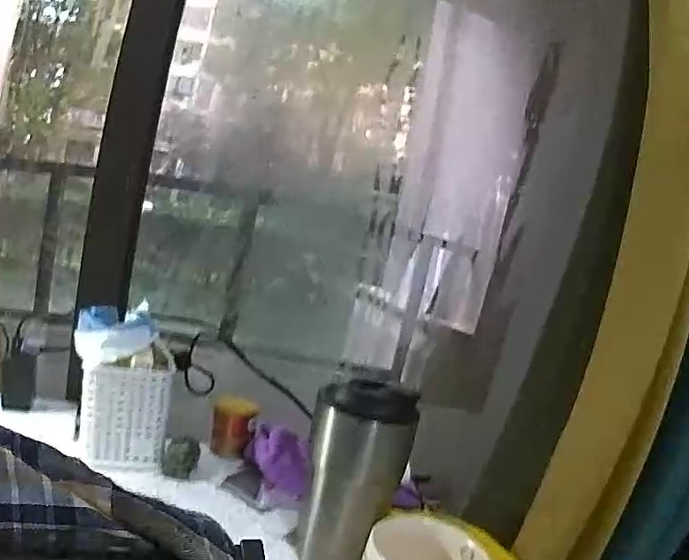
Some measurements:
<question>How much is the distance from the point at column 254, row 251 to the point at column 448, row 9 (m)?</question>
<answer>0.462 m</answer>
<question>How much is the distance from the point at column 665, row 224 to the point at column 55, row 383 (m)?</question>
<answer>0.787 m</answer>
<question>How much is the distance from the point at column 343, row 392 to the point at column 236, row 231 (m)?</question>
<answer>0.321 m</answer>
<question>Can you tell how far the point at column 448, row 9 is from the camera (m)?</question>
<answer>0.725 m</answer>
